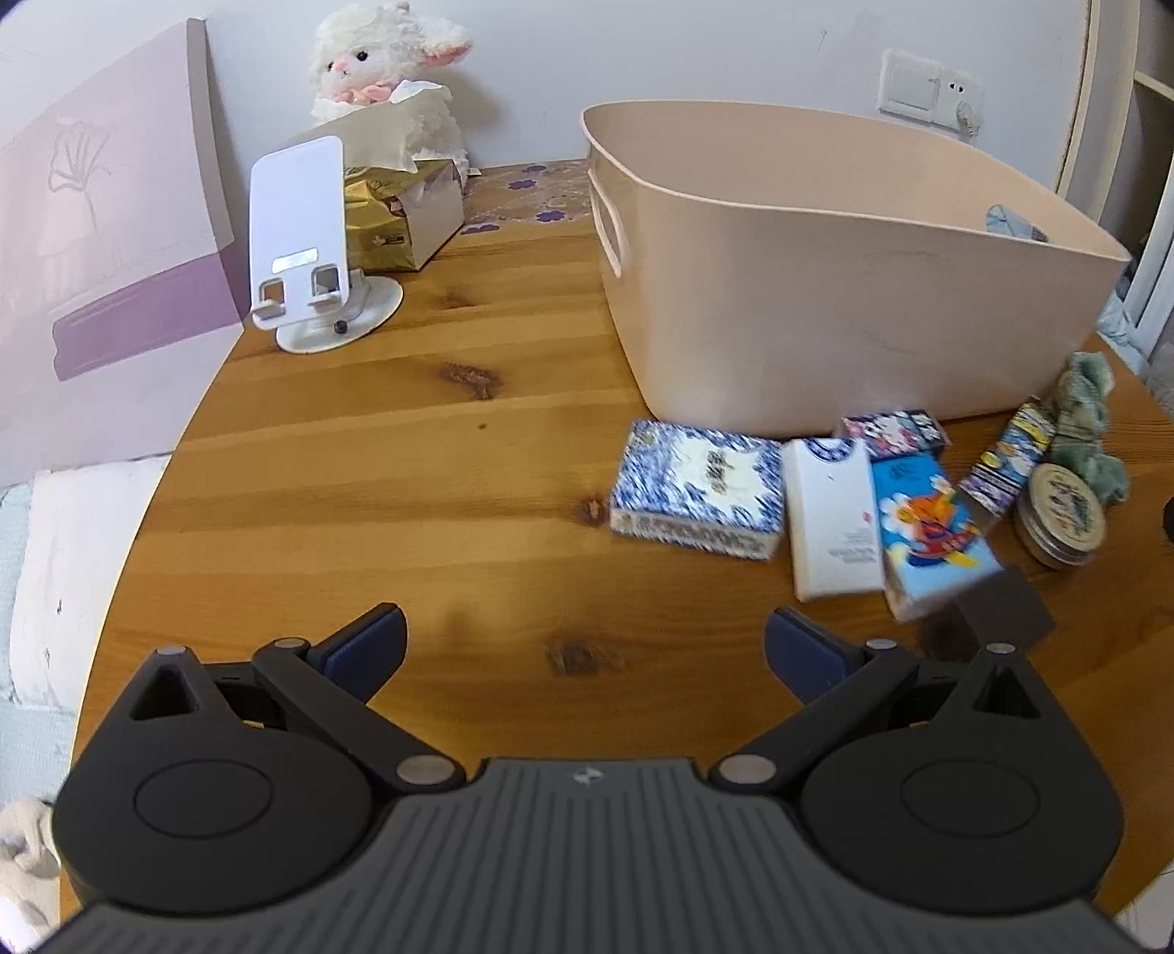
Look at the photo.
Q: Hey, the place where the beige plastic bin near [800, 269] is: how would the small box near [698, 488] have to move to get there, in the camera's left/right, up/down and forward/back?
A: 0.033 meters to the right, then 0.076 meters up, then 0.027 meters back.
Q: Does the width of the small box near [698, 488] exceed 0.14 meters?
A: No.
